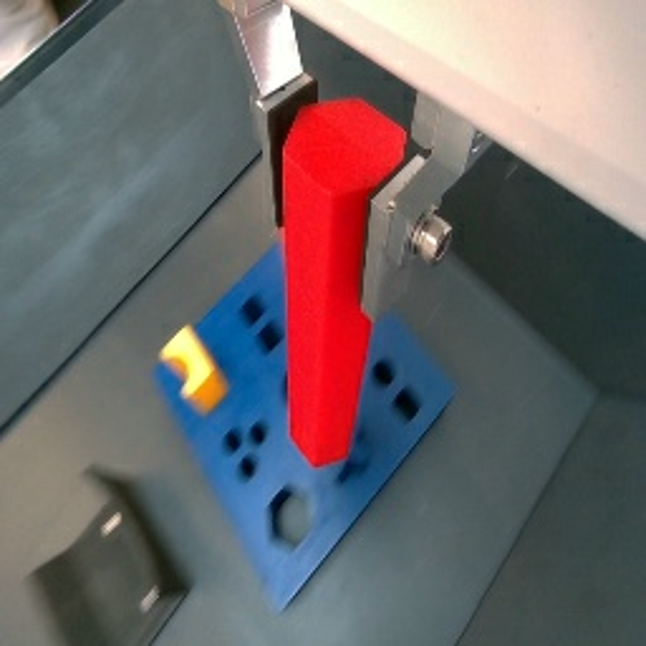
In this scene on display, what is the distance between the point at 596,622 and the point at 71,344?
22.94 inches

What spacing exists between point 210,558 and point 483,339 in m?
0.353

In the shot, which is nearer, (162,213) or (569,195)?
(569,195)

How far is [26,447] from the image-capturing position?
0.471 meters

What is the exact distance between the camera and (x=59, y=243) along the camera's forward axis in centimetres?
47.7

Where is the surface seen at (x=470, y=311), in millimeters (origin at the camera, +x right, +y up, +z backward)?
(184, 10, -467)

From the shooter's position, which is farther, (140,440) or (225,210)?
(225,210)

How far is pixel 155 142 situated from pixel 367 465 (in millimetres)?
400

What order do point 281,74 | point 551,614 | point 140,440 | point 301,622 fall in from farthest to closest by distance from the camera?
point 140,440, point 301,622, point 551,614, point 281,74

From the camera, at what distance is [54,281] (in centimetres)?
47.9

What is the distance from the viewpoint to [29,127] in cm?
45.2

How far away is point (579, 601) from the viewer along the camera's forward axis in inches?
12.63

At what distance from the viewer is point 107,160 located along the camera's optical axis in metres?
0.487

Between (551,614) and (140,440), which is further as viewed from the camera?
(140,440)

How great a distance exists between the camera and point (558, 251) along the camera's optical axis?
38.3cm

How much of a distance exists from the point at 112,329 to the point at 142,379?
7.3 cm

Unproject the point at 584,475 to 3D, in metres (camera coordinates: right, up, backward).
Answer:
(0.261, -0.112, -0.379)

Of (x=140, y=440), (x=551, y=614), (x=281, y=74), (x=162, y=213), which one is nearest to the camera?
(x=281, y=74)

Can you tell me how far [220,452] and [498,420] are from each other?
0.973 ft

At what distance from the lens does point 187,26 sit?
1.666ft

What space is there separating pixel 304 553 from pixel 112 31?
1.641 ft

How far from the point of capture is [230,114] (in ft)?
1.780

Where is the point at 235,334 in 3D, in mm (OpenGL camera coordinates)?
(-88, -10, -433)
